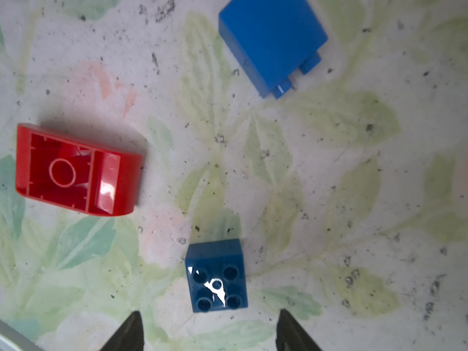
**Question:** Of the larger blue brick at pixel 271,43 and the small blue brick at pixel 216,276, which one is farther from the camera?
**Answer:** The small blue brick.

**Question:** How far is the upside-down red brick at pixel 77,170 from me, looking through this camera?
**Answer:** 11.6 centimeters.

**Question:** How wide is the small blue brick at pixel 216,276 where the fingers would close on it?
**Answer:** 3.2 centimeters.

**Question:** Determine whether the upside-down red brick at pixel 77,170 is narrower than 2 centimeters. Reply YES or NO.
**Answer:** NO.

